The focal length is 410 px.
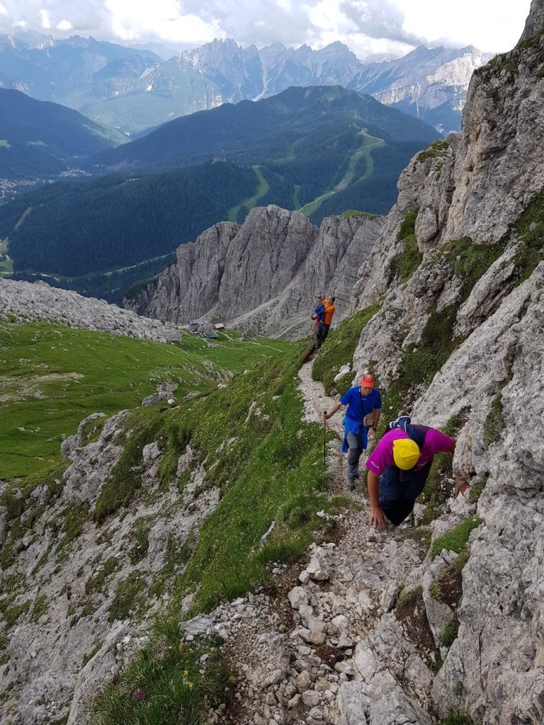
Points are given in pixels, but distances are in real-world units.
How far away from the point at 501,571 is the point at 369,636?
4.04 m

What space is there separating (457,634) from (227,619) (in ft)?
19.6

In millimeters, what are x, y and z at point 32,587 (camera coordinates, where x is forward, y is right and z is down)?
(34812, -20335, 19073)

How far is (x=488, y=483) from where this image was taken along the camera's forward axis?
32.9 ft

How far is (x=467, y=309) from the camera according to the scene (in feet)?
73.4

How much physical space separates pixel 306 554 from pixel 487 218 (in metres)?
23.2

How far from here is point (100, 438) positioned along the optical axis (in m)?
46.6

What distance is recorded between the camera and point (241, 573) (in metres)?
13.0

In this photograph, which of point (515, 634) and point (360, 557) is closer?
point (515, 634)

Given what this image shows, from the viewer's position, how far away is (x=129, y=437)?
4259 cm

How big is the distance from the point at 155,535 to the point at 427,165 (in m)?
59.0

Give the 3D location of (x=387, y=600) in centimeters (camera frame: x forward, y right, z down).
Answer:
(1090, 306, 631)

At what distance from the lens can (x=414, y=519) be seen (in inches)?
541

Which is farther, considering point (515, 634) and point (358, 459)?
point (358, 459)

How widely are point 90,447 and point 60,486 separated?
4.87m

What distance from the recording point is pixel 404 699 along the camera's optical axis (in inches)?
317

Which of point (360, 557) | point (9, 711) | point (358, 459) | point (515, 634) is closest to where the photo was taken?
point (515, 634)

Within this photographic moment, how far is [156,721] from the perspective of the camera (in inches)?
333

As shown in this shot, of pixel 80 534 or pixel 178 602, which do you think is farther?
pixel 80 534

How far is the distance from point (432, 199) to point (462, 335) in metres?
25.7

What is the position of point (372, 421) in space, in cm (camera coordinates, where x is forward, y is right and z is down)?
(1650, 403, 238)

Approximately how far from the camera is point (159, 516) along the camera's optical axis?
31.4m

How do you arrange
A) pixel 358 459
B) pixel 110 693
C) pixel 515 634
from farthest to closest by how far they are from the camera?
pixel 358 459
pixel 110 693
pixel 515 634
